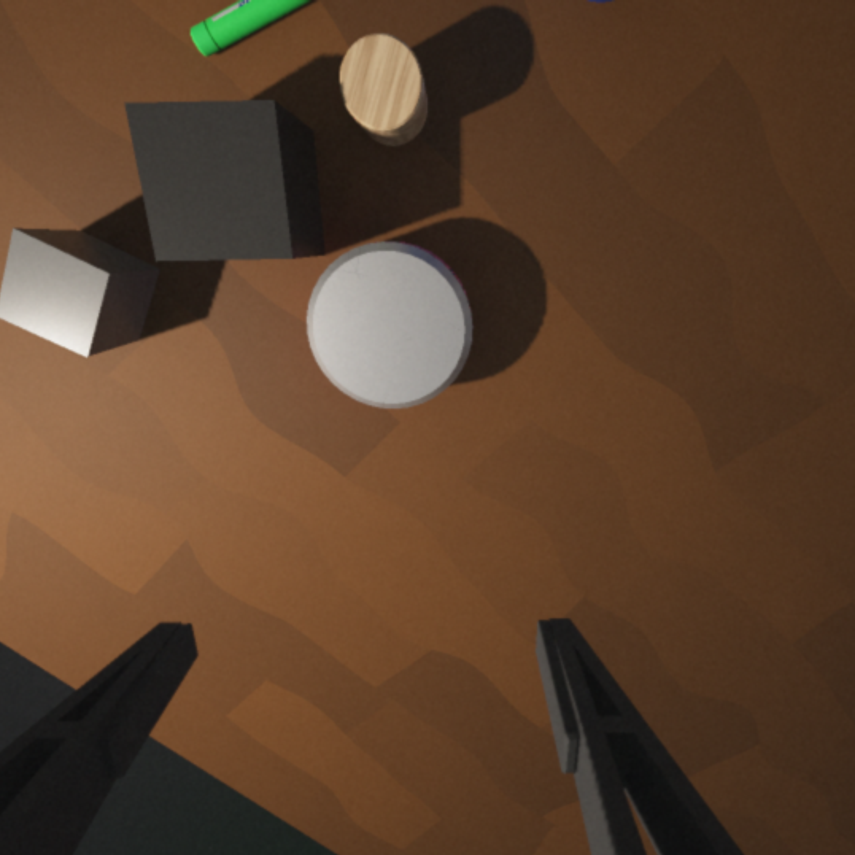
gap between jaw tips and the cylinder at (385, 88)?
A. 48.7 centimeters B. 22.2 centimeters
B
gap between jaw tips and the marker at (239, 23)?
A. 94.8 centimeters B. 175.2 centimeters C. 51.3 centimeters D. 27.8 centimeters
D
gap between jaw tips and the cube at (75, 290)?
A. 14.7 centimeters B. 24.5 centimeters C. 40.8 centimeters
B
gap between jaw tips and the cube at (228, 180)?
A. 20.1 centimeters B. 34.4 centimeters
A
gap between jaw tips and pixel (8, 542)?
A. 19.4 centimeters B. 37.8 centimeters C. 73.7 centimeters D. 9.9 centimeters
B
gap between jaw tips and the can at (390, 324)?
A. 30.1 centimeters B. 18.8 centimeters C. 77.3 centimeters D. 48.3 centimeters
B
